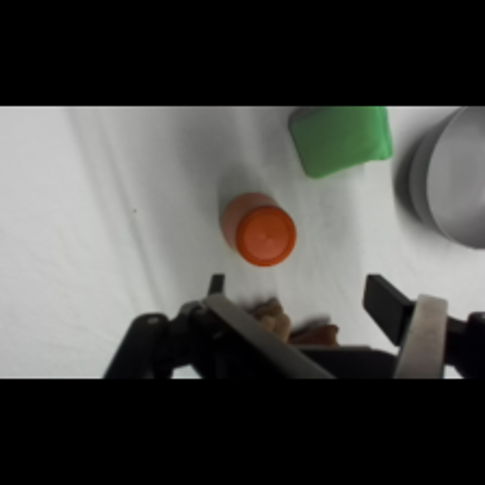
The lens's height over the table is 335 mm.
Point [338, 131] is 47 mm above the table.
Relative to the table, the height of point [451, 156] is 0 mm.
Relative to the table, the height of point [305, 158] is 17 mm.
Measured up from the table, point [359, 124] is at 61 mm.
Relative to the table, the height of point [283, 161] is 0 mm.
